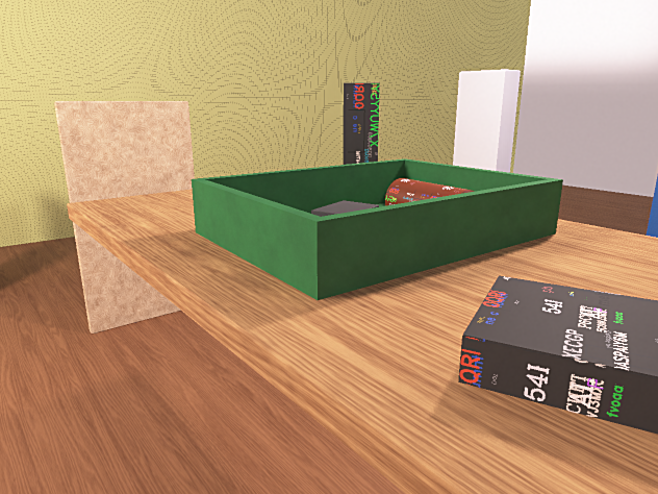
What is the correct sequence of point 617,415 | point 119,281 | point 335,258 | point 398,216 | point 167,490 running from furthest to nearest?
1. point 119,281
2. point 167,490
3. point 398,216
4. point 335,258
5. point 617,415

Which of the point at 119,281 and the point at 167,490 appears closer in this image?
the point at 167,490

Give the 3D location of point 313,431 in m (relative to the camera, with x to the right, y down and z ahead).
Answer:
(-0.039, 0.473, 1.261)

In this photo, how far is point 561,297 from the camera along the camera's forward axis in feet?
1.223

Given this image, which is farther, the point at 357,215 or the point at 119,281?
the point at 119,281

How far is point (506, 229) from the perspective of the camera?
1.992ft

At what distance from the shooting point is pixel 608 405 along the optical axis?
0.281 meters

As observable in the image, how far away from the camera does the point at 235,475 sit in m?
1.115

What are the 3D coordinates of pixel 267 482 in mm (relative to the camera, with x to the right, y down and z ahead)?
(-138, 523, 1097)

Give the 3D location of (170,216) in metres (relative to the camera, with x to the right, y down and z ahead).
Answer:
(-0.253, -0.049, 0.785)

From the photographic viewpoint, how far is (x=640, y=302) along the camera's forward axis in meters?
0.363

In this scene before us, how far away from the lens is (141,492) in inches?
42.07

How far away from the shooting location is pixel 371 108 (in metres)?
0.910

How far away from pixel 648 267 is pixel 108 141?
5.330ft

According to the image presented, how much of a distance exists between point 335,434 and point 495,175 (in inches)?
20.82

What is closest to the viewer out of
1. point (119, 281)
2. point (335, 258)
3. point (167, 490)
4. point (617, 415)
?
point (617, 415)

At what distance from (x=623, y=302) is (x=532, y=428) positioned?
14.7 centimetres

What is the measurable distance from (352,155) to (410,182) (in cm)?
24.7

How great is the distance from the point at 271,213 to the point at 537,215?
0.360m

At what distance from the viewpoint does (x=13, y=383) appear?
4.864 ft

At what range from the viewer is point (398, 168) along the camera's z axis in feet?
2.847

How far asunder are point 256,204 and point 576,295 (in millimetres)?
314
